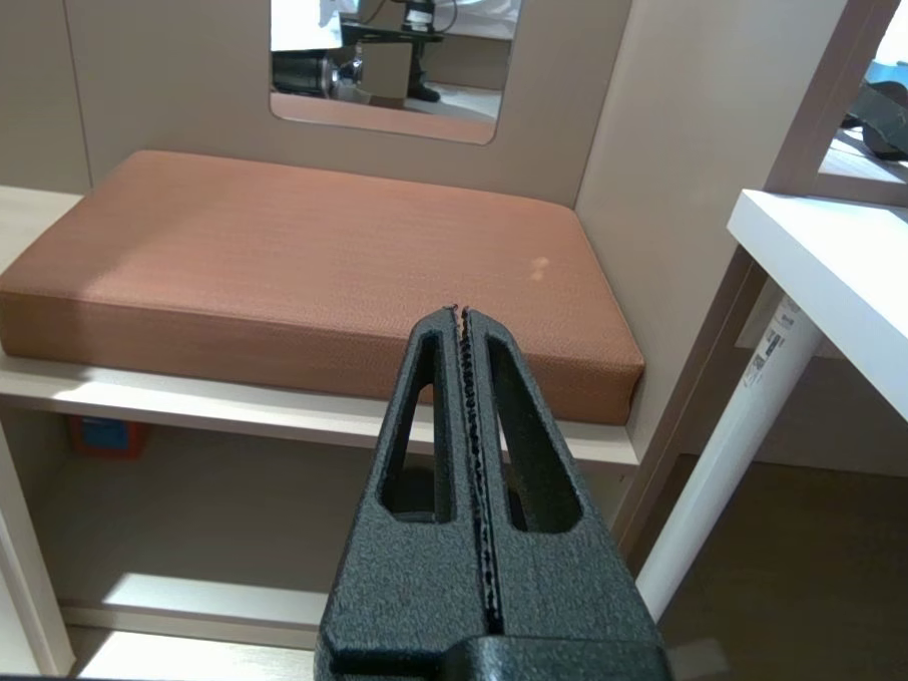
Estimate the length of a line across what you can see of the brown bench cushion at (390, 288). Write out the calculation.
Physical size ≈ 64.5 cm
Edge pixels: (28, 246), (622, 316)
Size in the image = √((622 - 28)² + (316 - 246)²) = 598 px
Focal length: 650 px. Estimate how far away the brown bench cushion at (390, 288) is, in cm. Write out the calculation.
Distance from the camera = focal length · physical size / size in the image = 650 · 64.5 / 598 = 70.1 cm
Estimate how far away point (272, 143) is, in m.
0.951
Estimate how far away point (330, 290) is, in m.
0.677
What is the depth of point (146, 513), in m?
0.934
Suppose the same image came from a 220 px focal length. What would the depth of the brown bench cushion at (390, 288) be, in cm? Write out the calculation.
Distance from the camera = focal length · physical size / size in the image = 220 · 64.5 / 598 = 23.7 cm
